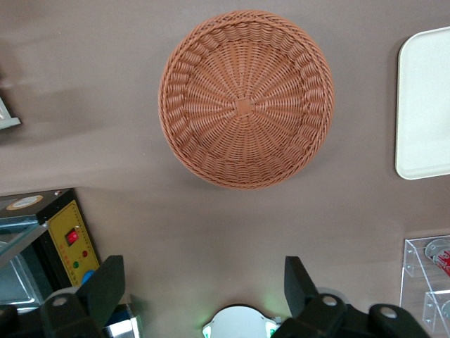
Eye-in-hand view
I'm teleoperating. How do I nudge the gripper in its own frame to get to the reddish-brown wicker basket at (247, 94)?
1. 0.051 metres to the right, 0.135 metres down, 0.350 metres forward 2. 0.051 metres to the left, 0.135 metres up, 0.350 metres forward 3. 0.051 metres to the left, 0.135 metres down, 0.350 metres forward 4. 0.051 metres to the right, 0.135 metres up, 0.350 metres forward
4
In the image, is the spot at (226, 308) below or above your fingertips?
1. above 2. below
2
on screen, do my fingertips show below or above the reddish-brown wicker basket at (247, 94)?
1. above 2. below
2
